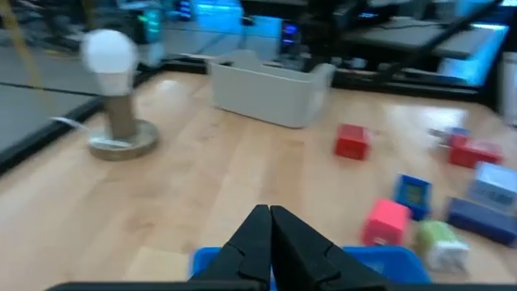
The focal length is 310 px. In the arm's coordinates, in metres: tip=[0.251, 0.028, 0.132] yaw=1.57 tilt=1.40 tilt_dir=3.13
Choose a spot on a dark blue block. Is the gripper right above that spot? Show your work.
Dark blue block: pixel (497, 225)
Going straight down, the gripper lands: below the image
Gap right in the image ≈ 0.252 m
Gap up in the image ≈ 0.146 m
Image right, in the arm's axes = (cos(yaw), sin(yaw)) = (cos(1.57), sin(1.57)) = (0.001, 1.000)
Image up, in the arm's axes = (-sin(yaw), cos(yaw)) = (-1.000, 0.001)
Move = gap right · image right + gap up · image up = 0.252 · (0.001, 1.000) + 0.146 · (-1.000, 0.001) = (-0.146, 0.252) m
Goal = tip + move = (0.251, 0.028) + (-0.146, 0.252) = (0.105, 0.280) m
Distance to move = √((-0.146)² + 0.252²) = 0.291 m
Lined up (within 0.02 m)? 0.291 ≥ 0.02, so no
